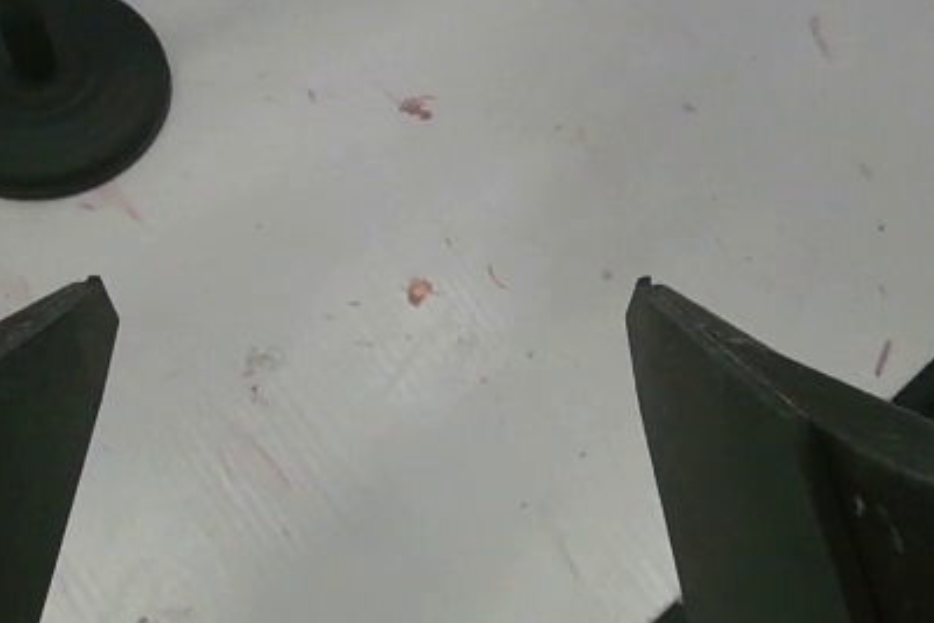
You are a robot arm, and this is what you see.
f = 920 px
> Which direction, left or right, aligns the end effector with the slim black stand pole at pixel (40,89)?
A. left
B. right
A
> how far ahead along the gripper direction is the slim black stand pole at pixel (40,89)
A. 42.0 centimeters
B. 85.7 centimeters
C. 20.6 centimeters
C
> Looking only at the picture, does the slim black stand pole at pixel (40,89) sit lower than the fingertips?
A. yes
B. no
B
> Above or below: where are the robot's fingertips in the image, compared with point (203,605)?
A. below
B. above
B
